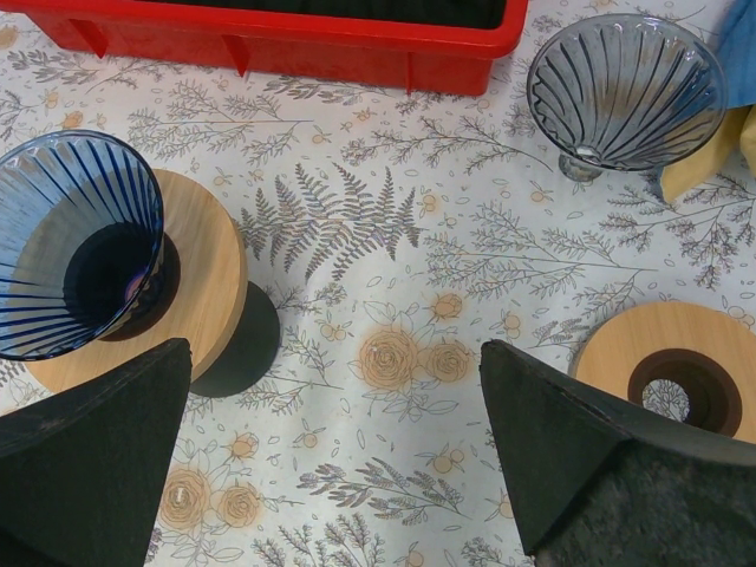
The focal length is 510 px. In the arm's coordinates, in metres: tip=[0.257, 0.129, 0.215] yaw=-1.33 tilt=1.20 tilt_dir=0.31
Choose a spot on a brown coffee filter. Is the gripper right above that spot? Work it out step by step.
Brown coffee filter: at (675, 341)
Where the gripper would land: (389, 411)
Offset right in the image ~ 0.176 m
Offset up in the image ~ 0.036 m
Image right, in the arm's axes = (cos(yaw), sin(yaw)) = (cos(-1.33), sin(-1.33)) = (0.238, -0.971)
Image up, in the arm's axes = (-sin(yaw), cos(yaw)) = (0.971, 0.238)
Move = offset right * image right + offset up * image up = 0.176 * (0.238, -0.971) + 0.036 * (0.971, 0.238) = (0.077, -0.162) m
Target = tip + move = (0.257, 0.129) + (0.077, -0.162) = (0.334, -0.033) m
Distance to move = sqrt(0.077**2 + (-0.162)**2) = 0.179 m
Lined up (within 0.02 m)? 0.179 >= 0.02, so no
